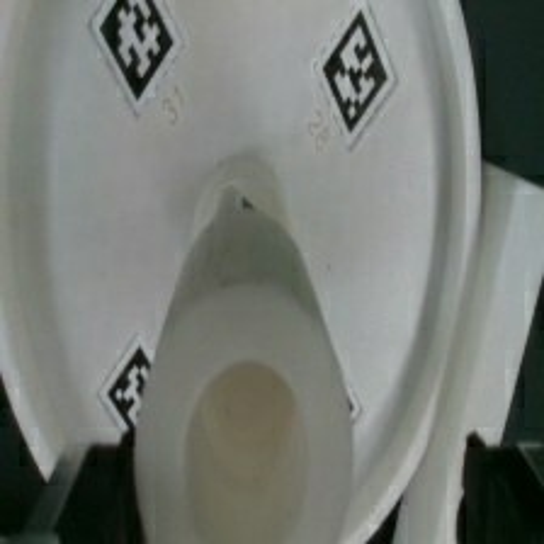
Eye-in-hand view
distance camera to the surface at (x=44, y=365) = 6.2 inches
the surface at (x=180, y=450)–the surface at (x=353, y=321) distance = 4.5 inches
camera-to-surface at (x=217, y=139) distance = 6.0 inches
